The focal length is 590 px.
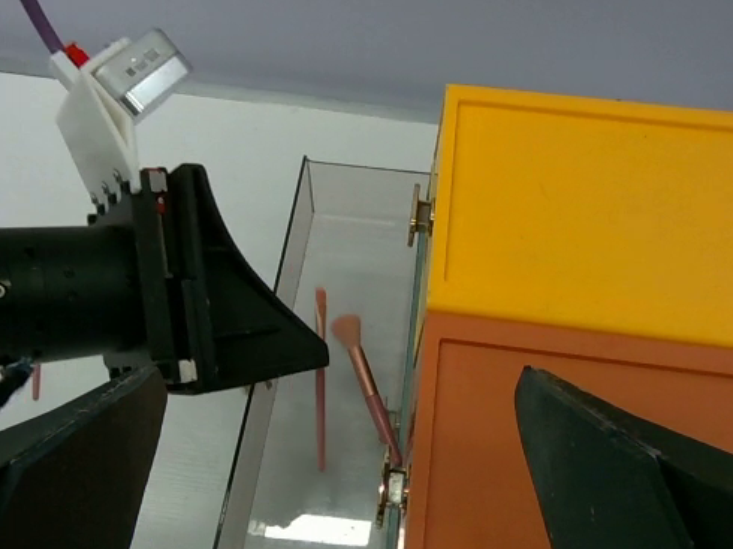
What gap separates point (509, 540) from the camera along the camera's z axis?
0.244m

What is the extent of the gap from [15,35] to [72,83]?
593 mm

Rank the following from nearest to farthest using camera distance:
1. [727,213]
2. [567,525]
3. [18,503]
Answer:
[18,503] → [567,525] → [727,213]

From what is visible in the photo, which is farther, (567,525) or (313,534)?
(313,534)

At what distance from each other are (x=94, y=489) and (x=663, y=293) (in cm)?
28.6

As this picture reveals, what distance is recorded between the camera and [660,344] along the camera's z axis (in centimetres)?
29.1

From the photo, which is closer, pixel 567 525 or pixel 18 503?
pixel 18 503

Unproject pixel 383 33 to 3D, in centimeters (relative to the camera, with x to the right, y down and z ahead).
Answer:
(1.8, -25.3, 63.0)

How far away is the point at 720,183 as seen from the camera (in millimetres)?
344

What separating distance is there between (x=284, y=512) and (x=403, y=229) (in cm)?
29.5

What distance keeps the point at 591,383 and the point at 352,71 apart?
503mm

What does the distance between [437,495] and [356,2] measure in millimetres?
510

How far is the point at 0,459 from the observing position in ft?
0.267

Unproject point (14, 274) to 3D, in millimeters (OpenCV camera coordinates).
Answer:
(-129, 0, 208)

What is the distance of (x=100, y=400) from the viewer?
11.2 cm

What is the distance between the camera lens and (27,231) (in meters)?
0.222

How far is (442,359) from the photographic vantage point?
0.286 metres

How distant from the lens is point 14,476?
0.079 metres

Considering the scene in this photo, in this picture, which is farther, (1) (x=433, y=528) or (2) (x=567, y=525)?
(1) (x=433, y=528)

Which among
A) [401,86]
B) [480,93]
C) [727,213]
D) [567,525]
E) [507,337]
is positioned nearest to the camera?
[567,525]

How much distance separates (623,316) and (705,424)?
0.060 m

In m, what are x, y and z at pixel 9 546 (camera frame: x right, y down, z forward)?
(-0.050, 0.038, 0.078)

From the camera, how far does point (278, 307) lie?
279 millimetres
